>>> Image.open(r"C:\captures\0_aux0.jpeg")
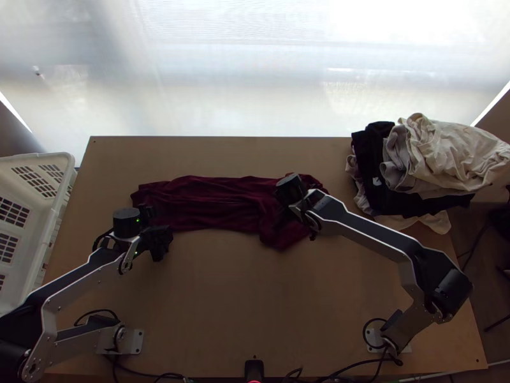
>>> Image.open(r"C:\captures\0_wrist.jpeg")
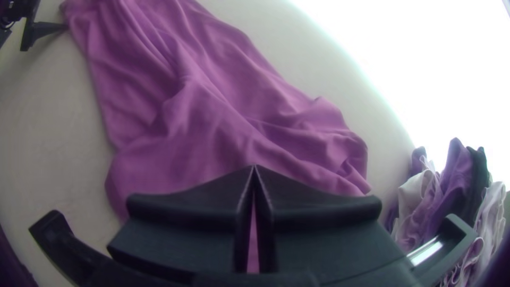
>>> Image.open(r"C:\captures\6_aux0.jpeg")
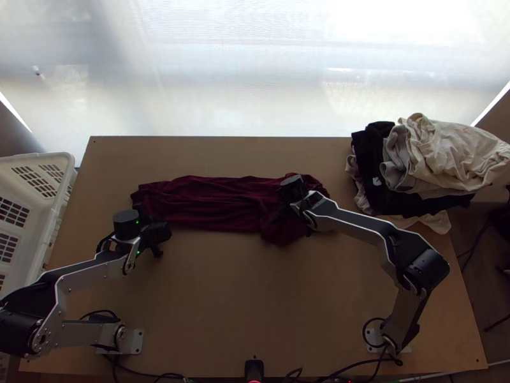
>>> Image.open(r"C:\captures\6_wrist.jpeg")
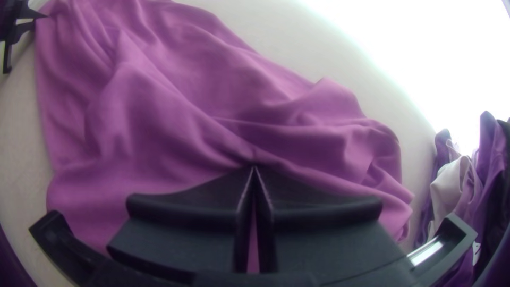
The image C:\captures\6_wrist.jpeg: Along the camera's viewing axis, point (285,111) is 10.5 centimetres out.
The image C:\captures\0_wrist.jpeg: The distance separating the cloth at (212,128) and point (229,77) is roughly 6.3 centimetres.
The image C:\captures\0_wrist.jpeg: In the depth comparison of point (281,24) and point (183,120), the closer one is point (183,120).
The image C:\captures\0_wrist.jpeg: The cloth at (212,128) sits 14.6 centimetres from the camera.
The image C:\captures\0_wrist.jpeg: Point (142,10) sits 18.7 centimetres from the camera.
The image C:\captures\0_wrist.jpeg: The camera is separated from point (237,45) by 20.6 centimetres.
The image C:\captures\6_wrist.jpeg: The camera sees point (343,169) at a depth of 9.7 centimetres.
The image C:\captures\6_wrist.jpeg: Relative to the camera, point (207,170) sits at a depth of 9.7 centimetres.
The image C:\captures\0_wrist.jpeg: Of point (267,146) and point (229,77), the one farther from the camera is point (229,77).
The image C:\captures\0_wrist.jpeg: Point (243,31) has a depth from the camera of 23.3 centimetres.
